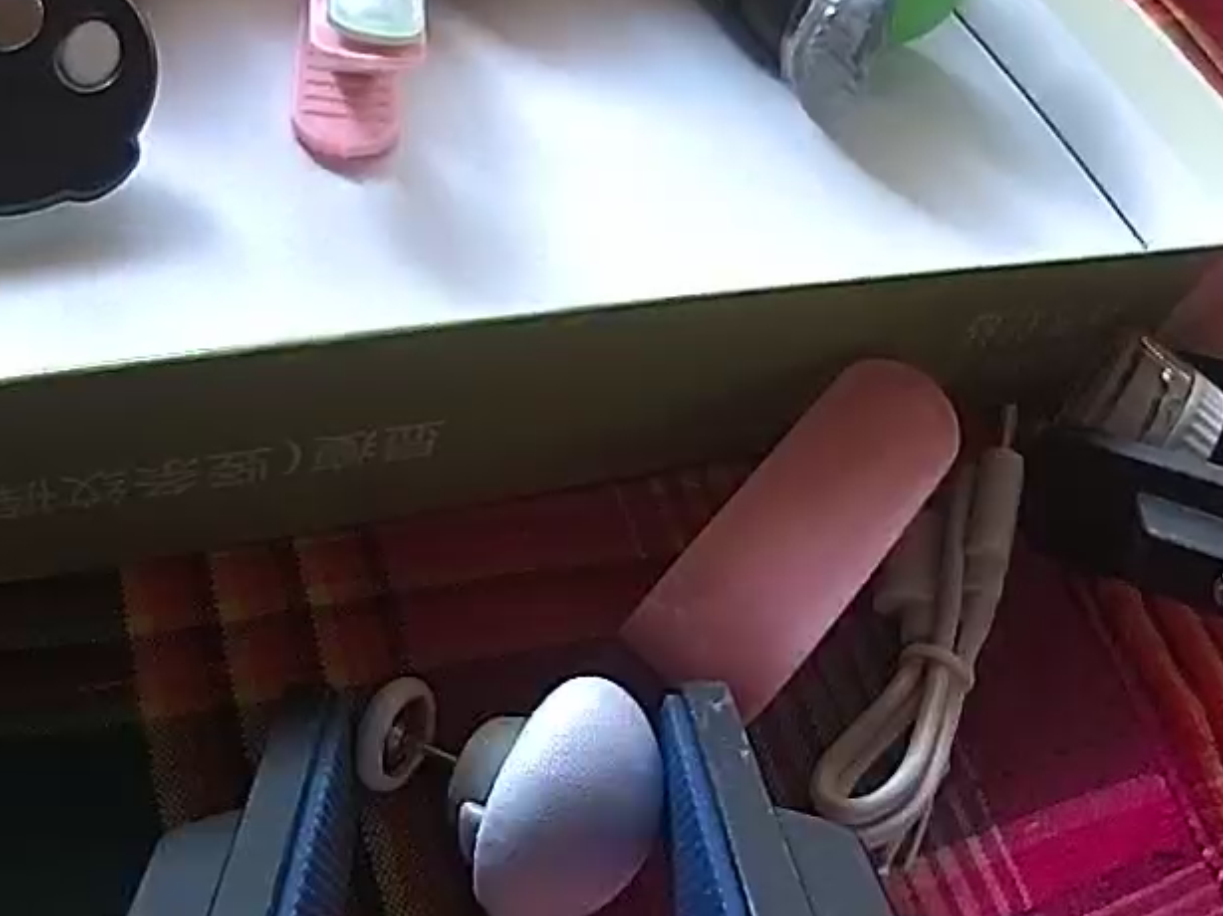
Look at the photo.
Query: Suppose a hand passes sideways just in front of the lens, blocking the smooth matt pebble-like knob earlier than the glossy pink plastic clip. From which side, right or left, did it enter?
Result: right
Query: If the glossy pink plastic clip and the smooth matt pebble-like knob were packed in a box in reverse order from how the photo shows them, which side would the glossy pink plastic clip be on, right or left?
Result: right
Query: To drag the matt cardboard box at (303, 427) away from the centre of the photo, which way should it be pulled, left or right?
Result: left
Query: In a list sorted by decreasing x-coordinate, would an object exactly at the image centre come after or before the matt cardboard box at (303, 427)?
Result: before
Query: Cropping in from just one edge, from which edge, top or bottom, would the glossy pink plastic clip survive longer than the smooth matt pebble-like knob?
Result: bottom
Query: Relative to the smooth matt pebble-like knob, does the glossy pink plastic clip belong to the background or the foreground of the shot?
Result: the background
